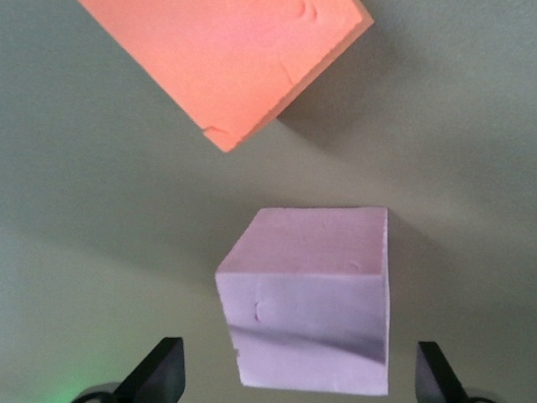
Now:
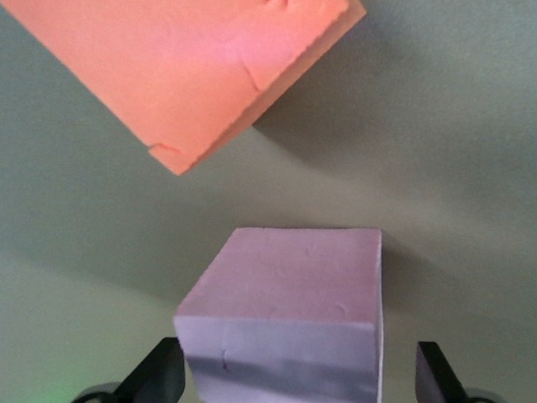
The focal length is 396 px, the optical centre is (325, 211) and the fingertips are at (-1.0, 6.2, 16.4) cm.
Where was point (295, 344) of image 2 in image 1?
[316, 294]
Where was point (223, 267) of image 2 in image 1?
[253, 237]
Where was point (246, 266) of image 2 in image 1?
[272, 236]
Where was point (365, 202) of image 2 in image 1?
[373, 184]
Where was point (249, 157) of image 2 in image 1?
[274, 145]
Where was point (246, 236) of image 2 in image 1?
[270, 214]
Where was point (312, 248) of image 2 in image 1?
[328, 223]
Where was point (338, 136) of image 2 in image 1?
[350, 127]
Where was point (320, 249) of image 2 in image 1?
[335, 223]
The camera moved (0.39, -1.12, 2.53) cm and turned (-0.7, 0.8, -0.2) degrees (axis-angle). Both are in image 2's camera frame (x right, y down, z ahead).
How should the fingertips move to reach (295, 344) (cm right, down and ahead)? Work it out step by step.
In image 1: (316, 294)
Lens distortion: small
With the camera's turn undone = (316, 294) rotated by (0.7, -0.8, 0.2) degrees = (310, 289)
Parallax in y = 289 - 344 = -55 px
Pixels from centre = 289 - 211 = 78 px
Depth = (focal length * move down - pixels from centre * move ahead) / parallax = (396 * (-1.12) - 78 * 2.53) / (-55) = (-443.52 - 197.34) / (-55) = -640.86 / (-55) = 11.7 cm
Right of the camera = (x - centre x) * depth / focal length = (295 - 325) * 11.7 / 396 = -0.9 cm
Down from the camera = (y - centre y) * depth / focal length = (344 - 211) * 11.7 / 396 = 3.9 cm
Offset = (right, down, depth) - fingertips = (-0.9, 3.9, 11.7) - (-1.0, 6.2, 16.4) = (0.1, -2.3, -4.7) cm
Would closing now pinch that exact spot? no
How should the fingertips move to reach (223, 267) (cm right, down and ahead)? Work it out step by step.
In image 1: (253, 237)
Lens distortion: small
With the camera's turn undone = (253, 237) rotated by (0.7, -0.8, 0.2) degrees = (247, 232)
Parallax in y = 232 - 267 = -35 px
Pixels from centre = 232 - 211 = 21 px
Depth = (focal length * move down - pixels from centre * move ahead) / parallax = (396 * (-1.12) - 21 * 2.53) / (-35) = (-443.52 - 53.13) / (-35) = -496.65 / (-35) = 14.2 cm
Right of the camera = (x - centre x) * depth / focal length = (223 - 325) * 14.2 / 396 = -3.7 cm
Down from the camera = (y - centre y) * depth / focal length = (267 - 211) * 14.2 / 396 = 2.0 cm
Offset = (right, down, depth) - fingertips = (-3.7, 2.0, 14.2) - (-1.0, 6.2, 16.4) = (-2.7, -4.2, -2.2) cm
Would closing now pinch that exact spot? no
